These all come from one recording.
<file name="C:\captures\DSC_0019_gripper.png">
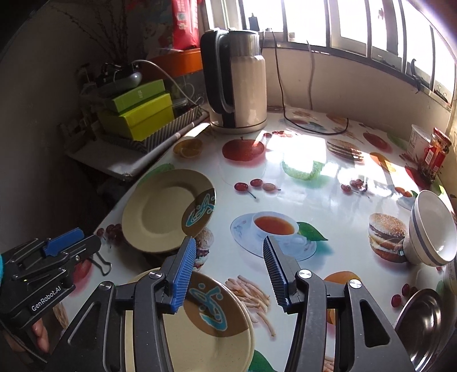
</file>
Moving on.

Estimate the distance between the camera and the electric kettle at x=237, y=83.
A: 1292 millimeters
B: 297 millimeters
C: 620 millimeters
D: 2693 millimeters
B
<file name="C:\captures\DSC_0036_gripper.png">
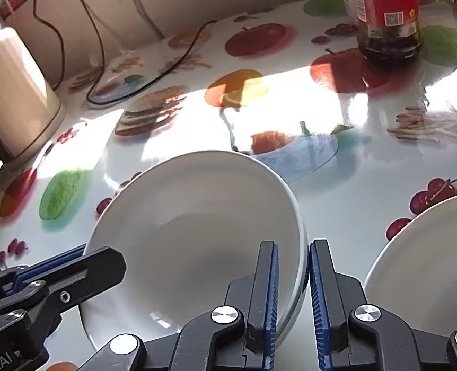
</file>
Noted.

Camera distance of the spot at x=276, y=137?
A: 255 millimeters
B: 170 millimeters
A
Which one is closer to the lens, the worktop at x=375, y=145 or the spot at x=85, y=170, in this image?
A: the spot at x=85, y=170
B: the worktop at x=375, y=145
B
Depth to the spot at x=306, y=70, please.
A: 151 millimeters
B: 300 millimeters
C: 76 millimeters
B
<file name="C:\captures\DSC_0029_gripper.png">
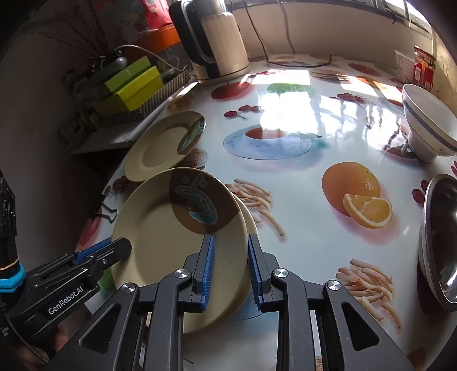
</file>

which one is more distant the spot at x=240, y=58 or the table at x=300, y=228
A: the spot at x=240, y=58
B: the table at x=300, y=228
A
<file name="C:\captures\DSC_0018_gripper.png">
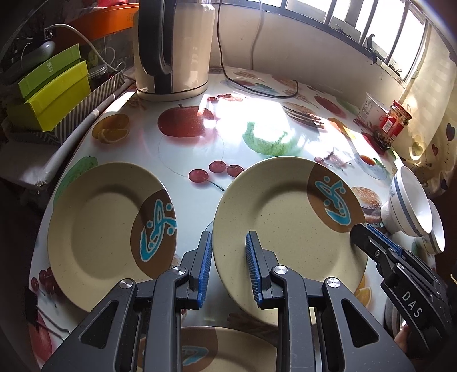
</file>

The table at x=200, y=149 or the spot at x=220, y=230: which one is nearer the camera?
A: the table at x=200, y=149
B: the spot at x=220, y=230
B
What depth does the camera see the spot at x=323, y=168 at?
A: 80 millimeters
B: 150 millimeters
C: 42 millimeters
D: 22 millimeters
B
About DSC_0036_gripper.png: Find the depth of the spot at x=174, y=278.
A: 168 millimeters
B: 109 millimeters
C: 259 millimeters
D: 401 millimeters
A
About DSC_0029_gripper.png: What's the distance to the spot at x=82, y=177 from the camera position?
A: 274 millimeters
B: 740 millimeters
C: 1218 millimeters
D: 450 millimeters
B
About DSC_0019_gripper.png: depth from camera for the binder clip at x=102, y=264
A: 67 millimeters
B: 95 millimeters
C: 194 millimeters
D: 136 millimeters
C
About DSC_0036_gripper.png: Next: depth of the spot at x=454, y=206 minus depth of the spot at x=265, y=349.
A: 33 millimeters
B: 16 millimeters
A
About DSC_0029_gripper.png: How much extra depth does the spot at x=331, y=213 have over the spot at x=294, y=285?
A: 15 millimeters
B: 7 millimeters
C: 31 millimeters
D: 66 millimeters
D
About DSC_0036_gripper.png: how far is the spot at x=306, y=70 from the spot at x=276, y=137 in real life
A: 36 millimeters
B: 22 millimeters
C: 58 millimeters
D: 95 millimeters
D
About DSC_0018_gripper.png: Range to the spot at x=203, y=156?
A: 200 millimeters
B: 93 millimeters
A
